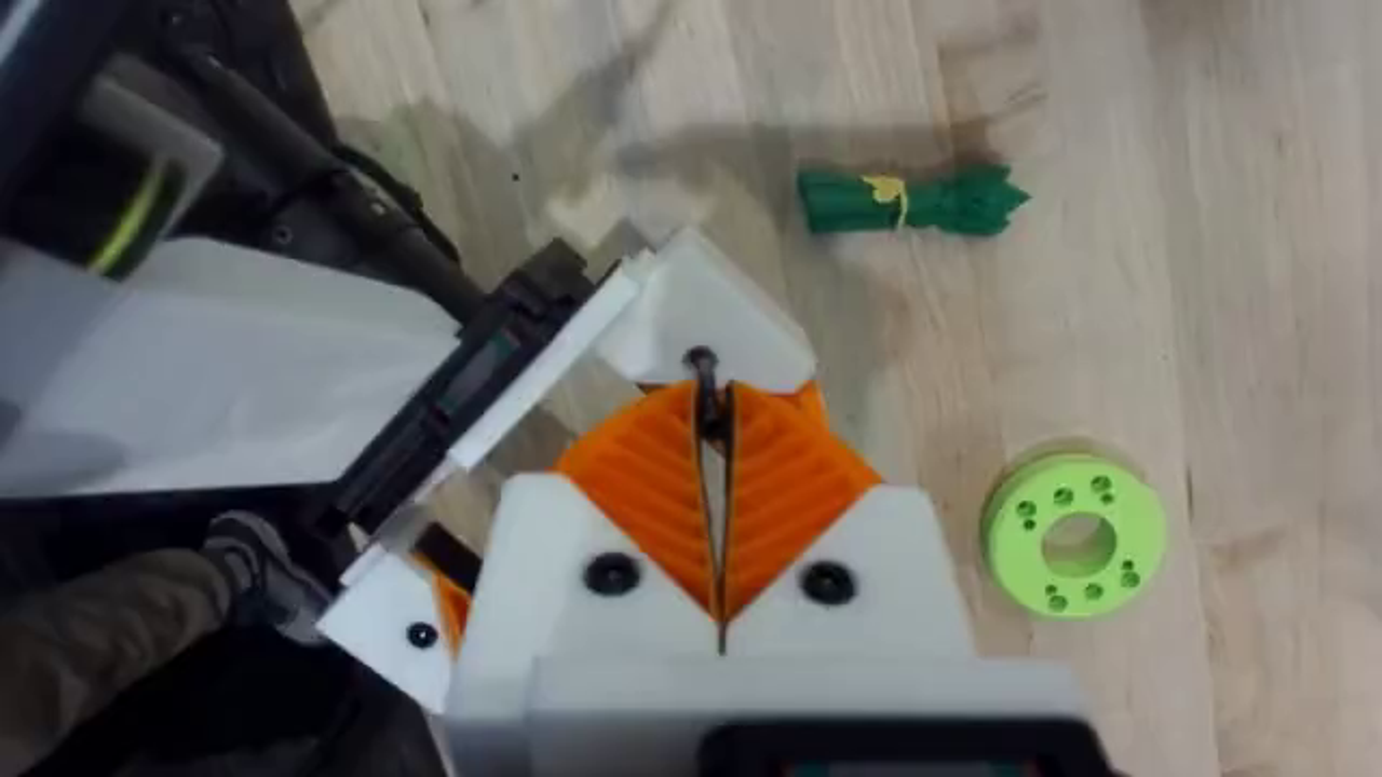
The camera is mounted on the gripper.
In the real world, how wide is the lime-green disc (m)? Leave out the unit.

0.091

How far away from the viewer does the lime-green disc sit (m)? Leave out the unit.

0.400

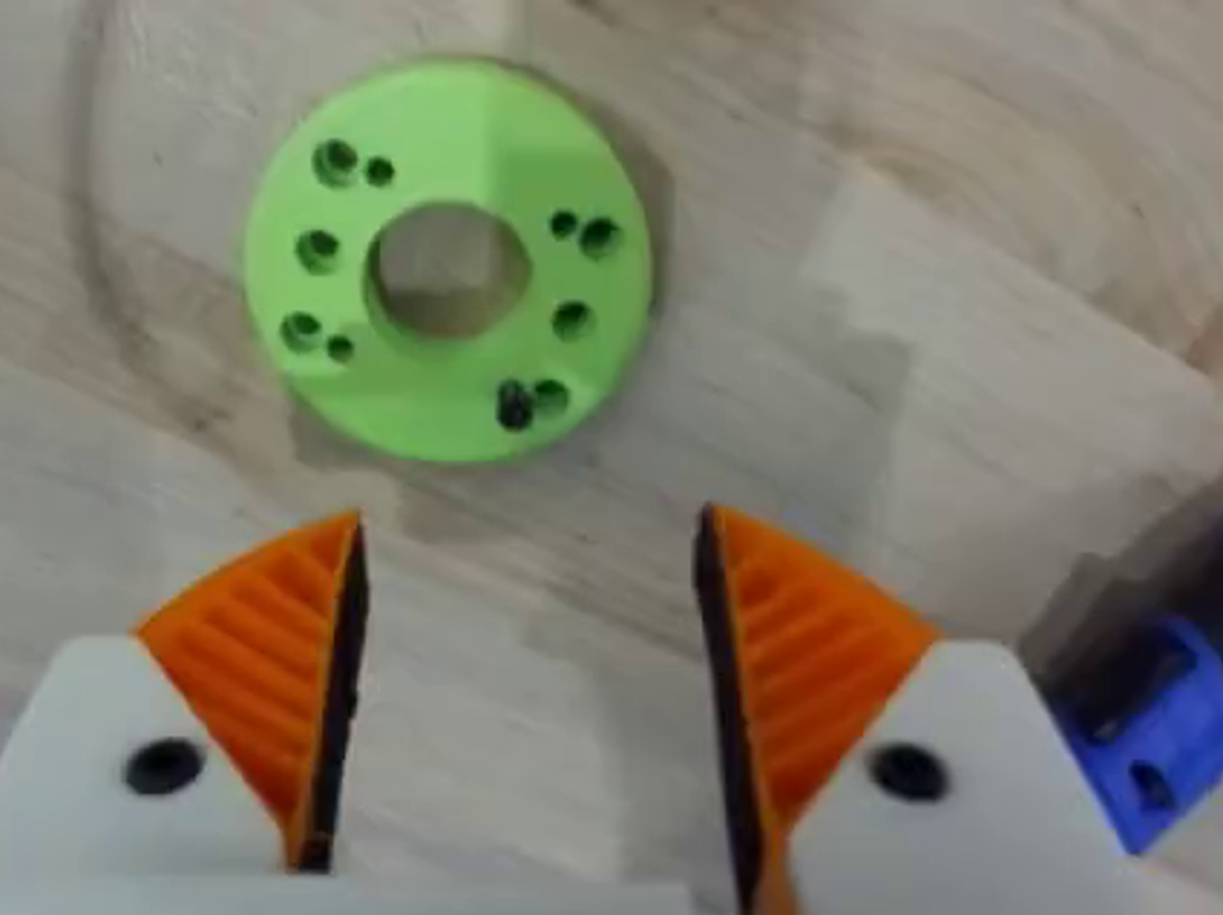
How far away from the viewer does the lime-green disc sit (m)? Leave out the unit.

0.214

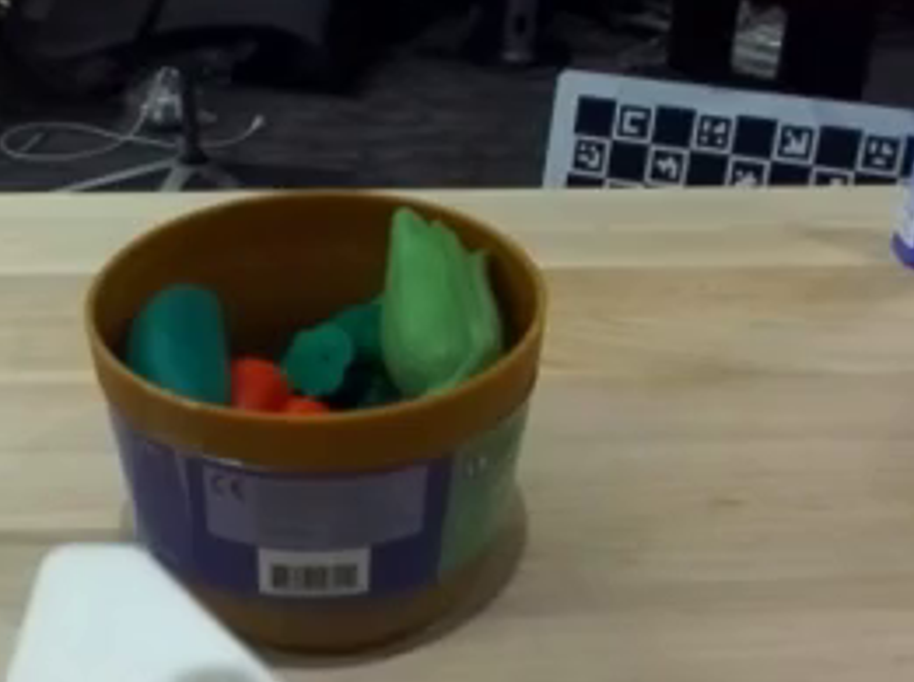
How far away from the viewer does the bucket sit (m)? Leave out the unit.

0.372

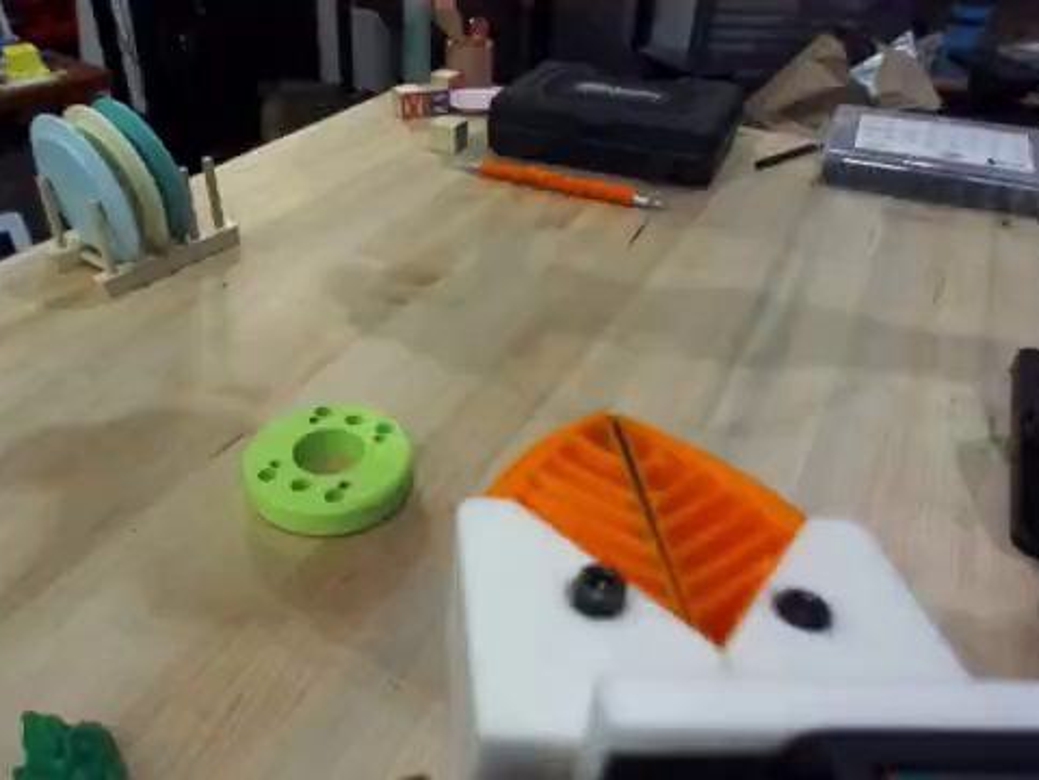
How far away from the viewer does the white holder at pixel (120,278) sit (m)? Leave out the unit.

0.588

